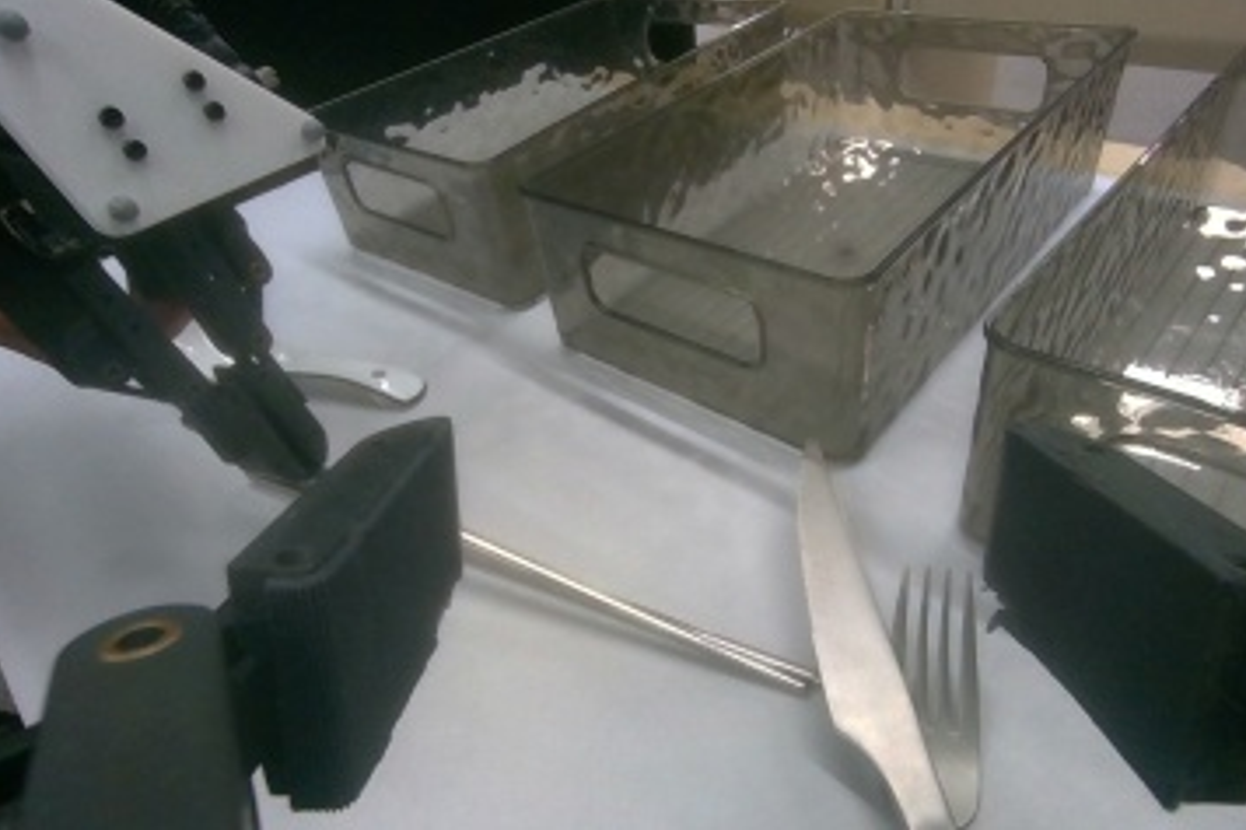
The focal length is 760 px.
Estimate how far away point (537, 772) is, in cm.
20.0
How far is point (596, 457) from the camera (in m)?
0.29
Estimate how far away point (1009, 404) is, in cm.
19.7
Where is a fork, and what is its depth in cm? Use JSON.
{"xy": [936, 653], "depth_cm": 21.3}
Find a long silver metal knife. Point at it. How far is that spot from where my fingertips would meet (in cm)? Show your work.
Where the fingertips would meet: at (713, 454), depth ~ 11.2 cm
Long silver metal knife: at (869, 698), depth ~ 19.1 cm
Ahead = object depth - fingertip depth = 19.1 - 11.2 = 7.9 cm
Right of the fingertips ~ 4.6 cm
Down from the fingertips ~ 6.6 cm
Distance = sqrt(ahead**2 + right**2 + down**2) = sqrt(7.9**2 + 4.6**2 + 6.6**2) = 11.3 cm
